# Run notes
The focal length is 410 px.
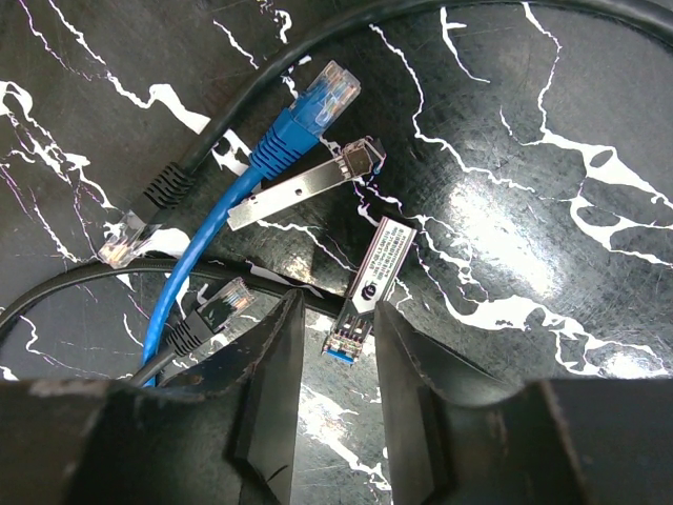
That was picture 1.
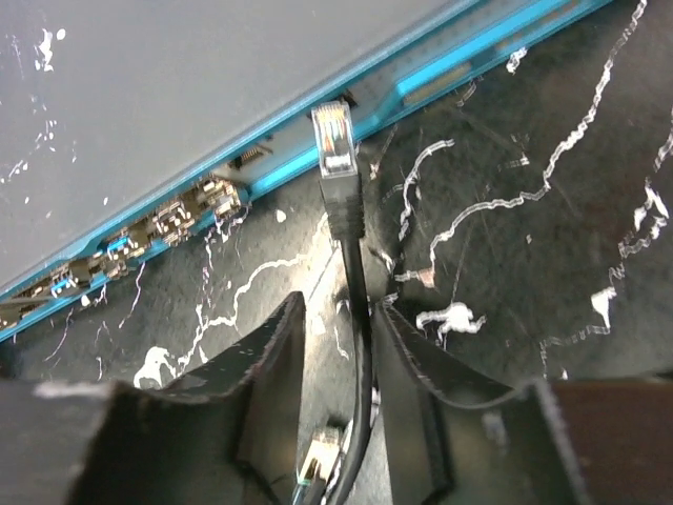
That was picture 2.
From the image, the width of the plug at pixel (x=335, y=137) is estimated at 11 millimetres.
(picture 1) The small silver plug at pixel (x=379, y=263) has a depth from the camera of 149 millimetres.
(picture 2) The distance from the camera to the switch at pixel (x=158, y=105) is 144 millimetres.
